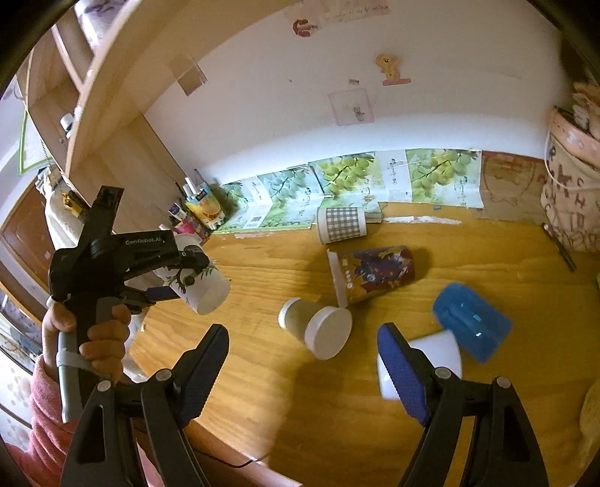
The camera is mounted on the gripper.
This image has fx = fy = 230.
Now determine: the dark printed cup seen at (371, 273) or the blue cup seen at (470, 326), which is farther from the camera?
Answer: The dark printed cup.
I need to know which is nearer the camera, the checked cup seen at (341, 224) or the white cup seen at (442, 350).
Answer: That's the white cup.
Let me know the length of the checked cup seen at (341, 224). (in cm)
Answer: About 8.2 cm.
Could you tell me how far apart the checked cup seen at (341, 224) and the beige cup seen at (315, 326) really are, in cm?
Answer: About 19.1 cm apart.
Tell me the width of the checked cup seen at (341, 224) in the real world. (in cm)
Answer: I'd put it at 5.5 cm.
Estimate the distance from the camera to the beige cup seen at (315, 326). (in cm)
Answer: 25.9 cm from the camera.
